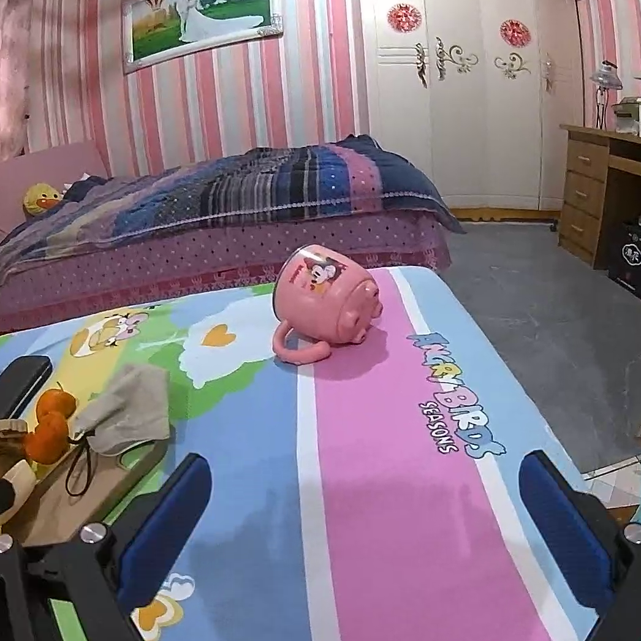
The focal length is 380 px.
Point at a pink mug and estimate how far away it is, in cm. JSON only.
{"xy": [325, 299], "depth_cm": 29.2}
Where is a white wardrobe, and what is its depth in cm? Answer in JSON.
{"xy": [472, 100], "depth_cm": 197.5}
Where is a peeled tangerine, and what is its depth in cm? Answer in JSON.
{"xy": [56, 399], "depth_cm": 25.0}
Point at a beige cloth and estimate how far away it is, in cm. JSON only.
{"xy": [124, 418], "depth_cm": 22.6}
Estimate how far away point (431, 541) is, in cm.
17.4
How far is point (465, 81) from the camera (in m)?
1.904
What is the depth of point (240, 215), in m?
0.965
